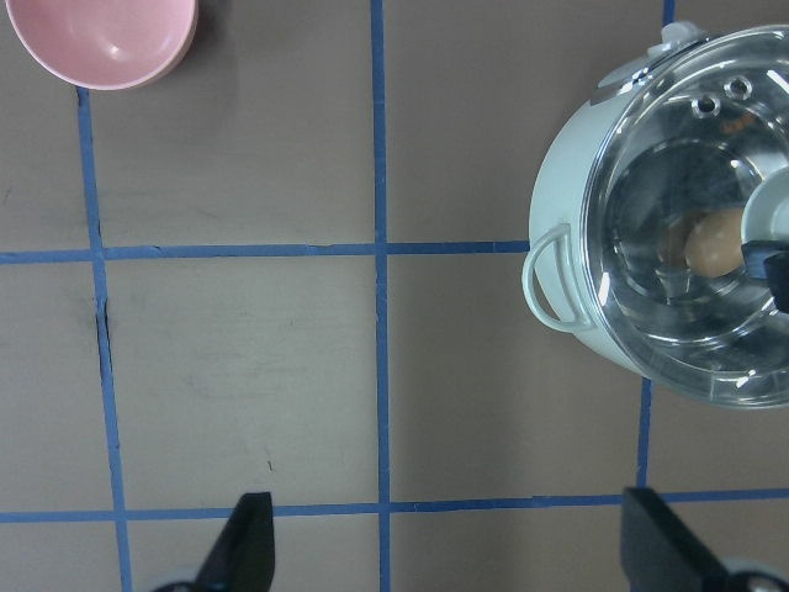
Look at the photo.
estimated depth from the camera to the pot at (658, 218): 452 mm
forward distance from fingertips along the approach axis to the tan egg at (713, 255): 272 mm
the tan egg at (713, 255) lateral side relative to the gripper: right
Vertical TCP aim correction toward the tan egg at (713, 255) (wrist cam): up
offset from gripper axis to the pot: right by 194 mm, up by 89 mm
